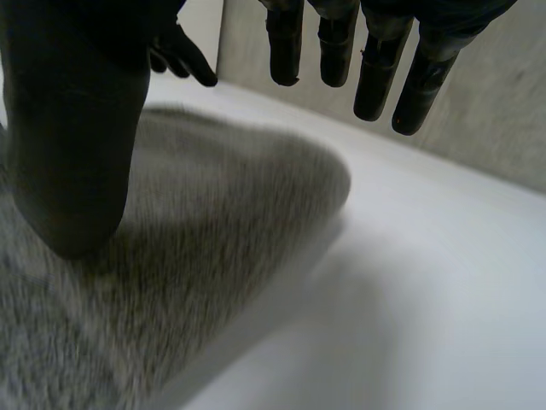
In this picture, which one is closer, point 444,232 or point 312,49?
point 444,232

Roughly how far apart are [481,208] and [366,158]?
6.83 inches

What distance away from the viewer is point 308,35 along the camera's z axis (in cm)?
71.1

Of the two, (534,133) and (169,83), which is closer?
(534,133)

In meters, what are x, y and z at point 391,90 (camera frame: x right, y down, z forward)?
(0.224, -0.205, 0.619)

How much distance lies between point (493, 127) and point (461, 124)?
0.151 ft

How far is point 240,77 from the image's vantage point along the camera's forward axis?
870 millimetres

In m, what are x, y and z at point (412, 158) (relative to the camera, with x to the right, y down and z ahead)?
(0.238, -0.073, 0.561)

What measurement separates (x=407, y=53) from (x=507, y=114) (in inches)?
7.58

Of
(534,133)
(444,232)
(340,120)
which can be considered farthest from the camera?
(340,120)

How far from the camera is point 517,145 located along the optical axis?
51.2 centimetres

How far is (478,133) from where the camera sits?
543mm

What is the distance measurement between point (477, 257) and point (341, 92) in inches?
18.05

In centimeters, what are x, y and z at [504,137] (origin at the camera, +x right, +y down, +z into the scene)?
(36.7, -10.2, 52.0)

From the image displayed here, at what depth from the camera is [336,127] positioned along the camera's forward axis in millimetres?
668

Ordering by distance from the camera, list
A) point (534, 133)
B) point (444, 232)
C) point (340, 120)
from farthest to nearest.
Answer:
point (340, 120), point (534, 133), point (444, 232)

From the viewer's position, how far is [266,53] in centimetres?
79.7

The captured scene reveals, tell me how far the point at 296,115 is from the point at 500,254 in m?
0.467

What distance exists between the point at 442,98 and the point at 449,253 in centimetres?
34.9

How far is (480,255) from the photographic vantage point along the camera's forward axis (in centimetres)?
33.2

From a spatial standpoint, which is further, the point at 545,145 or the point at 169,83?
the point at 169,83

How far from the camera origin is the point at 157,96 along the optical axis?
70.0cm

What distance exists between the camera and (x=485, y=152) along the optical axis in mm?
542
